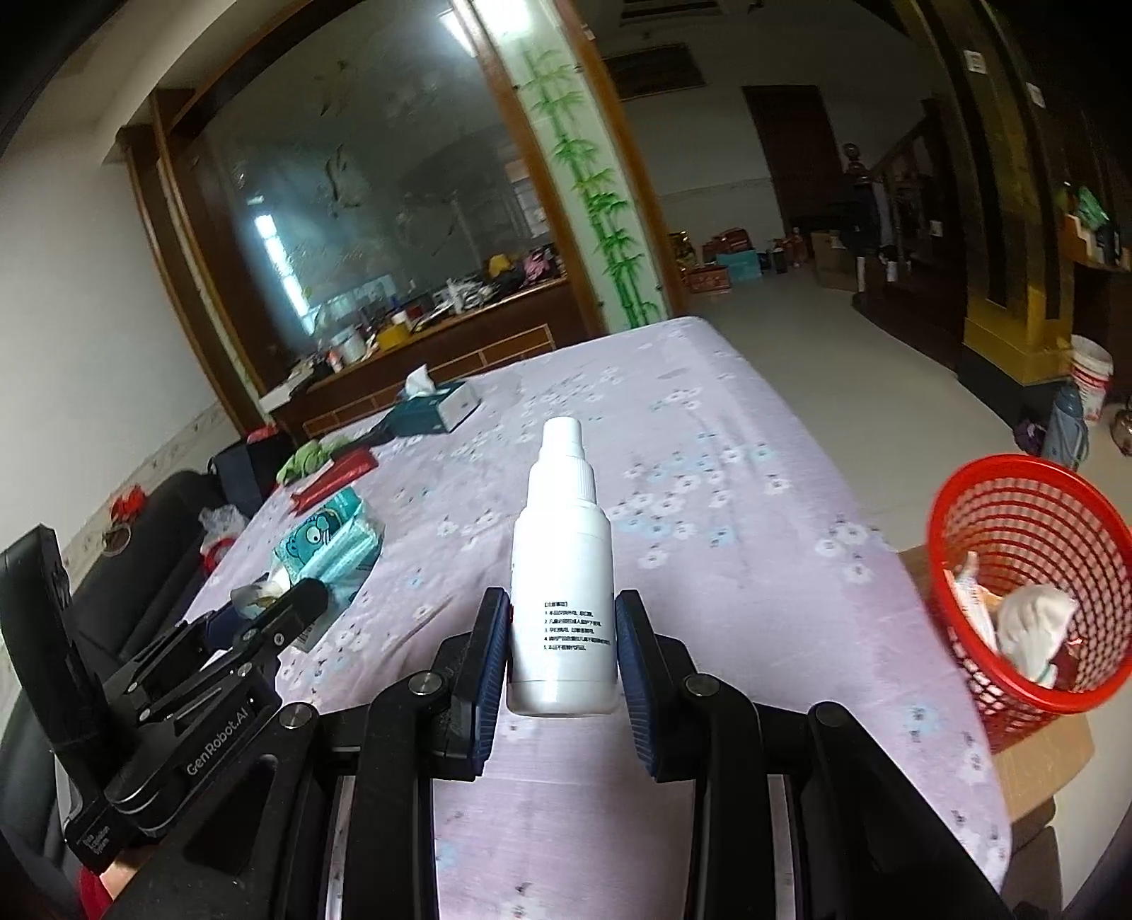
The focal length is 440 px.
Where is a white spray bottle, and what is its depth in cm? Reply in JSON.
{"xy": [564, 653], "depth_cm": 9.9}
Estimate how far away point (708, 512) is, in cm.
32.7
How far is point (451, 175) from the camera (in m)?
1.040
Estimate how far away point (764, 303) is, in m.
2.948
